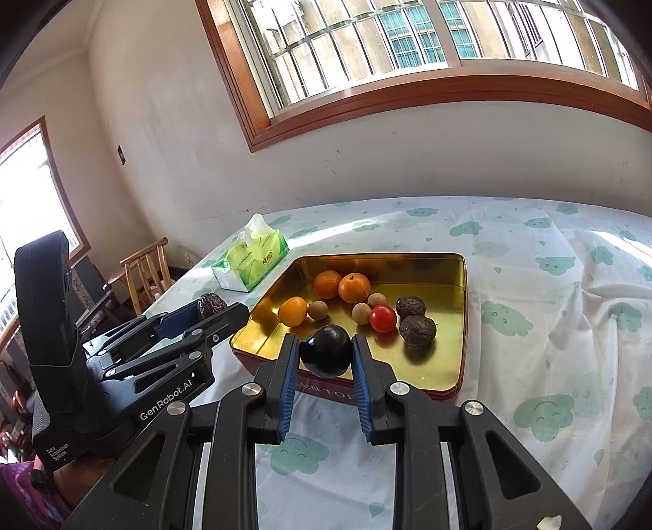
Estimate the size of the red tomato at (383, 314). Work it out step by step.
Actual size ~ 3.0 cm
Endpoints: (383, 304), (383, 332)
Size in pixels = 332 - 304 = 28 px
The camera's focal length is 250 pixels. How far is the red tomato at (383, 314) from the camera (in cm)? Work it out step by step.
Depth = focal length * actual size / size in pixels = 250 * 3.0 / 28 = 26.8 cm
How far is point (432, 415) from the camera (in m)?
0.06
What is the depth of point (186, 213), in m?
1.48
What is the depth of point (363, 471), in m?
0.15
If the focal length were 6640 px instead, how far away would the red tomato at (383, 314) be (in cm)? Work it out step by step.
Depth = focal length * actual size / size in pixels = 6640 * 3.0 / 28 = 711.4 cm
